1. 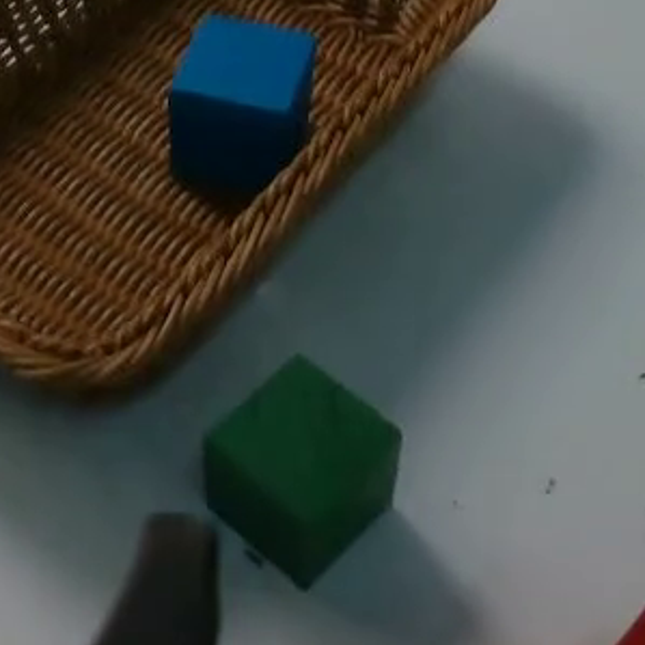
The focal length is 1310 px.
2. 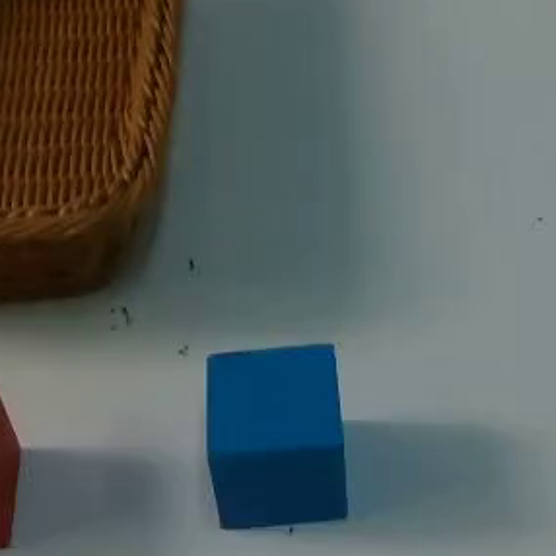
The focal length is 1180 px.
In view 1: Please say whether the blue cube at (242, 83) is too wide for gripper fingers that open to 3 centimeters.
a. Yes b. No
a.
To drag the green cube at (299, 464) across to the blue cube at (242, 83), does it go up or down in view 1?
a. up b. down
a.
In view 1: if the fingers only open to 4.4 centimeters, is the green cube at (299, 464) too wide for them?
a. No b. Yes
b.
